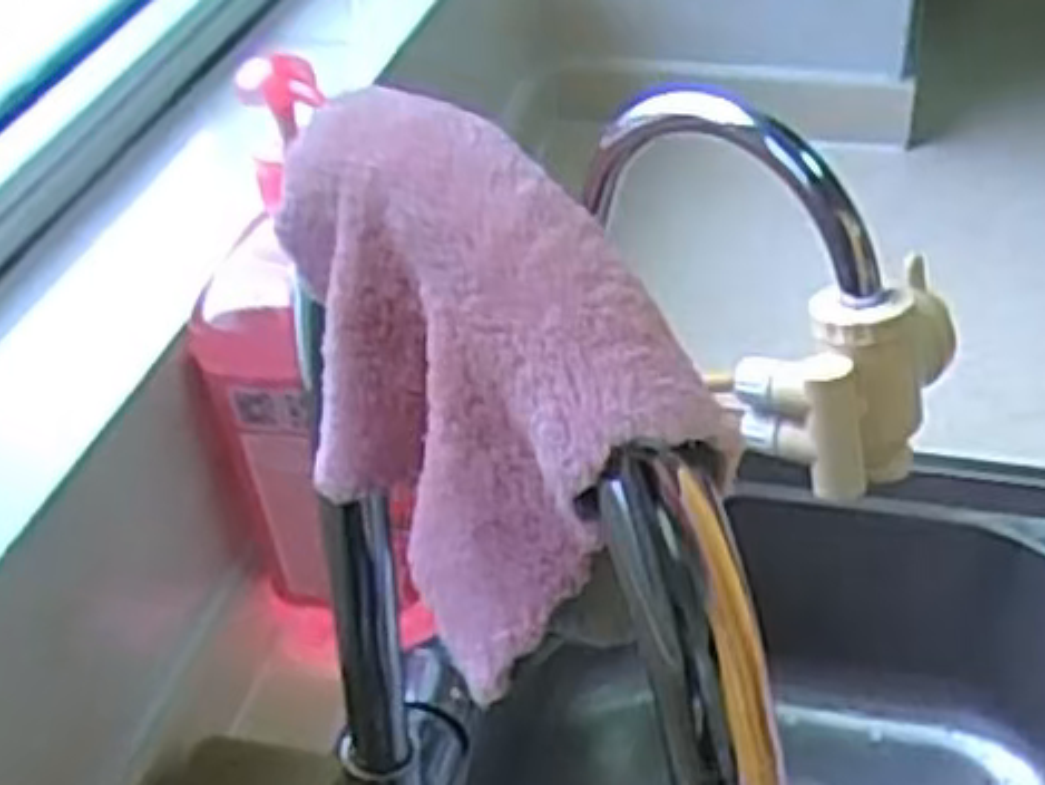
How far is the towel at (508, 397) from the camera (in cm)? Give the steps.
Edge pixels: (291, 142), (597, 549)
True size: about 11.4 cm
Apparent size = sqrt((597 - 291)^2 + (549 - 142)^2) = 509 px
Focal length: about 1440 px
Distance = focal length * true size / apparent size = 1440 * 11.4 / 509 = 32.3 cm
